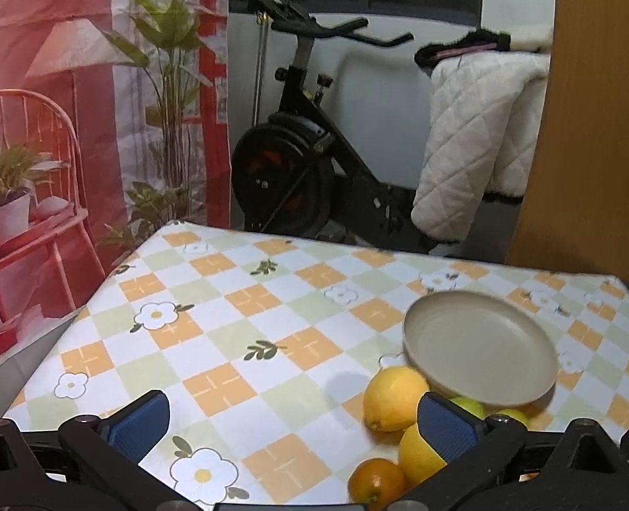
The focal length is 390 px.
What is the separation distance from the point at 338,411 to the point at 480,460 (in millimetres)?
298

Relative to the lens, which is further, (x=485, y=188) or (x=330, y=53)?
(x=330, y=53)

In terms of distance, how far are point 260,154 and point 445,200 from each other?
2.558 ft

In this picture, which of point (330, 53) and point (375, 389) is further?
point (330, 53)

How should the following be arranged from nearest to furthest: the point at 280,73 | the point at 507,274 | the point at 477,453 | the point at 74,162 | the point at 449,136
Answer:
the point at 477,453 < the point at 507,274 < the point at 74,162 < the point at 449,136 < the point at 280,73

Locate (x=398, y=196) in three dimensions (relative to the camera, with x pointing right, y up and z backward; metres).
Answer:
(0.258, 0.186, -1.190)

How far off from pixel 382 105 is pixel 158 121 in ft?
2.787

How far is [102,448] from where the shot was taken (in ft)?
0.234

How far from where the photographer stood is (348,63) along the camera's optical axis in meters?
1.429

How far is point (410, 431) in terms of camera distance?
0.281 metres

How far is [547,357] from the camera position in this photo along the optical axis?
399 mm

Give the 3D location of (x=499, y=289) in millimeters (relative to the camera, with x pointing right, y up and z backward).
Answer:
(289, -46, -563)

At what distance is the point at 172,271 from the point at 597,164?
2.600 ft

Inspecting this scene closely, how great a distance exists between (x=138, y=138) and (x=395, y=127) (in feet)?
3.057

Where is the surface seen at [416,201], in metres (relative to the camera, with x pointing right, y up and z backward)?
(0.266, 0.146, -1.006)

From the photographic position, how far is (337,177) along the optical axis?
53.58 inches

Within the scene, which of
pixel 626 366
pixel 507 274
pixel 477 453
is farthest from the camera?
pixel 507 274

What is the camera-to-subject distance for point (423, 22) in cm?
119.0

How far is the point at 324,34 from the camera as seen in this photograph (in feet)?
3.123

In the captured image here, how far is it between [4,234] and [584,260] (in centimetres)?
125.4

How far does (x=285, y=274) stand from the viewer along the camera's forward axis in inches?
21.80

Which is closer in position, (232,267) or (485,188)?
(232,267)

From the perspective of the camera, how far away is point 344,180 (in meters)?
1.341
